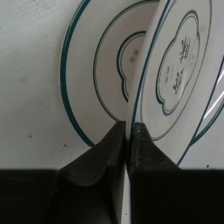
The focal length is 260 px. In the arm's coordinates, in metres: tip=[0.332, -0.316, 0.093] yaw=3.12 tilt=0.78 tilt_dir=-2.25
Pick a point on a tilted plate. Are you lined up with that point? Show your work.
Tilted plate: at (186, 52)
Spot straight below the gripper: (86, 97)
Error right in the image ≈ 0.057 m
Error up in the image ≈ 0.039 m
Image right, in the arm's axes = (cos(yaw), sin(yaw)) = (cos(3.12), sin(3.12)) = (-1.000, 0.022)
Image up, in the arm's axes = (-sin(yaw), cos(yaw)) = (-0.022, -1.000)
Move = error right × image right + error up × image up = 0.057 × (-1.000, 0.022) + 0.039 × (-0.022, -1.000) = (-0.058, -0.038) m
Goal = tip + move = (0.332, -0.316) + (-0.058, -0.038) = (0.274, -0.354) m
Length of the move = √((-0.058)² + (-0.038)²) = 0.069 m
Lined up (within 0.02 m)? 0.069 ≥ 0.02, so no
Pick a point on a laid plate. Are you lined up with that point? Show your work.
Laid plate: at (96, 58)
Spot straight below the gripper: (86, 97)
Error right in the image ≈ 0.009 m
Error up in the image ≈ 0.031 m
Image right, in the arm's axes = (cos(yaw), sin(yaw)) = (cos(3.12), sin(3.12)) = (-1.000, 0.022)
Image up, in the arm's axes = (-sin(yaw), cos(yaw)) = (-0.022, -1.000)
Move = error right × image right + error up × image up = 0.009 × (-1.000, 0.022) + 0.031 × (-0.022, -1.000) = (-0.010, -0.031) m
Goal = tip + move = (0.332, -0.316) + (-0.010, -0.031) = (0.322, -0.347) m
Length of the move = √((-0.010)² + (-0.031)²) = 0.033 m
Lined up (within 0.02 m)? 0.033 ≥ 0.02, so no
